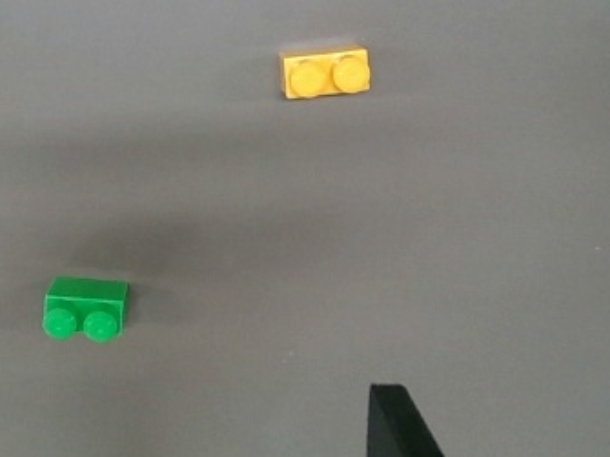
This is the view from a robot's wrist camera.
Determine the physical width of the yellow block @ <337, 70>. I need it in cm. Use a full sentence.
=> Width-wise, the yellow block @ <337, 70> comes in at 3.6 centimetres.
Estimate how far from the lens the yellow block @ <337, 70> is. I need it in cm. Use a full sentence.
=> From where the picture was taken, the yellow block @ <337, 70> is about 52.0 centimetres away.
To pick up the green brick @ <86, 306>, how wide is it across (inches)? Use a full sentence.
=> To grasp the green brick @ <86, 306>, the gripper must open about 2.5 inches.
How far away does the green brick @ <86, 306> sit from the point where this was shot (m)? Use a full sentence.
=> The green brick @ <86, 306> has a depth from the camera of 0.568 metres.
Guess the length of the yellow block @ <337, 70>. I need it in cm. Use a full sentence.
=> At its longest, the yellow block @ <337, 70> measures roughly 6.4 centimetres.
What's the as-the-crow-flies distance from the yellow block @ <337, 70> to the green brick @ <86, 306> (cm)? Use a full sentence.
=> distance from the yellow block @ <337, 70> to the green brick @ <86, 306> is roughly 27.3 centimetres
